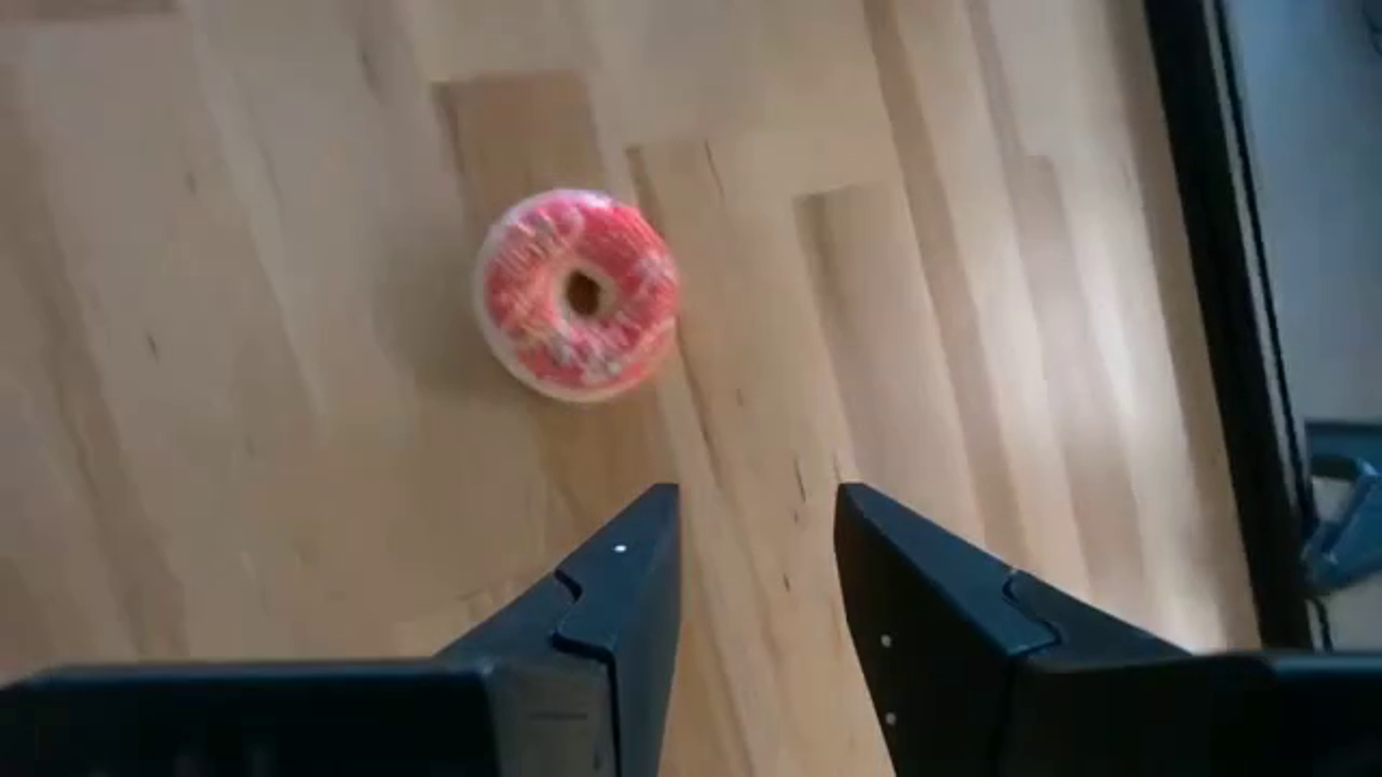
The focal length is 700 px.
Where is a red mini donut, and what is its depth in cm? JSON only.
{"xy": [573, 268], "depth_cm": 16.2}
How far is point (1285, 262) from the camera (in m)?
0.302
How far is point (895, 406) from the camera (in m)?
0.224
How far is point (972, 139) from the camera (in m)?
0.238
